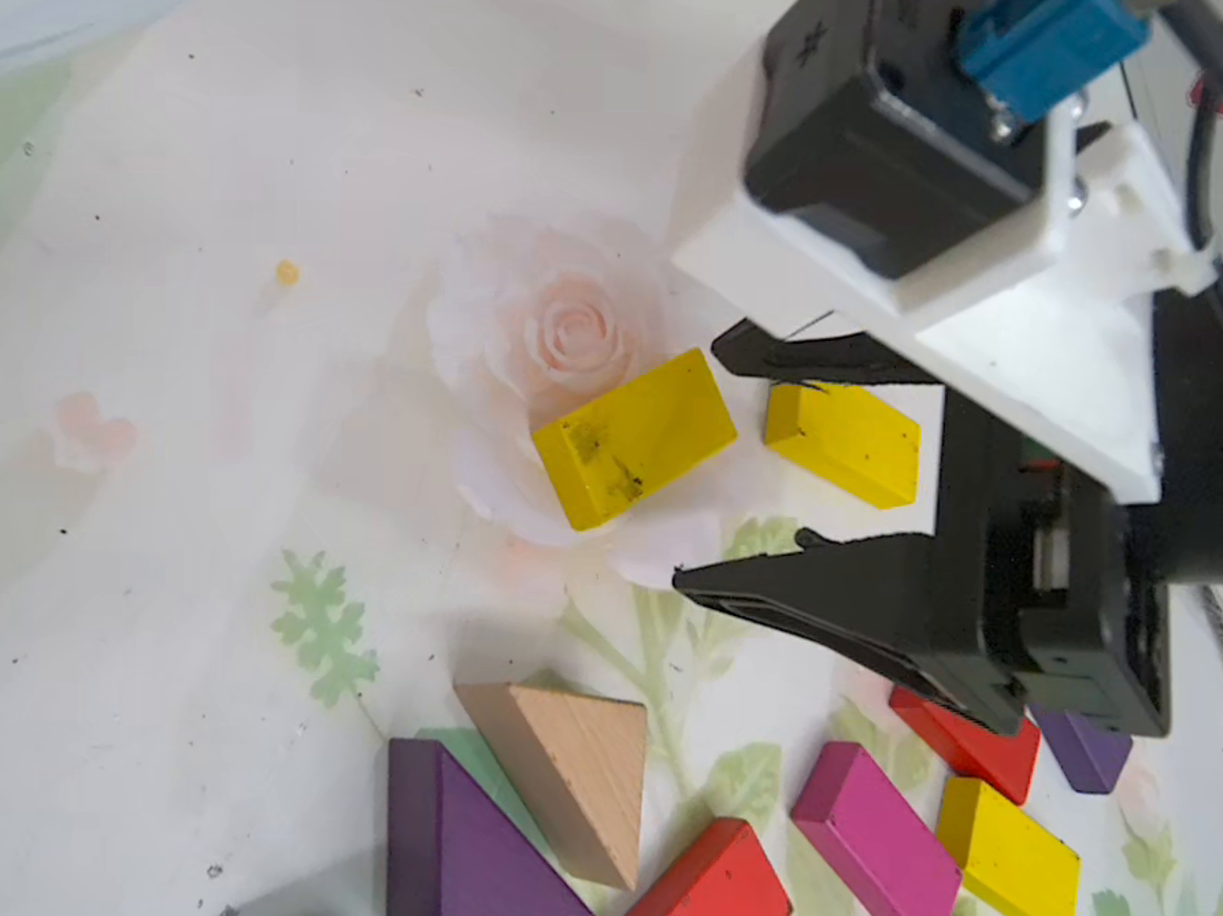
Could you tell me the width of the yellow brick at <636, 441>? Somewhere near 3.0 cm.
Length of the straight line joining the purple triangle at <471, 886> and the yellow brick at <636, 441>? Estimated: 12.3 cm.
Of the yellow brick at <636, 441> and the purple triangle at <471, 886>, which one is farther from the camera? The yellow brick is further.
Please tell me the depth of the purple brick at <864, 829> as seen from the camera. 28.6 cm.
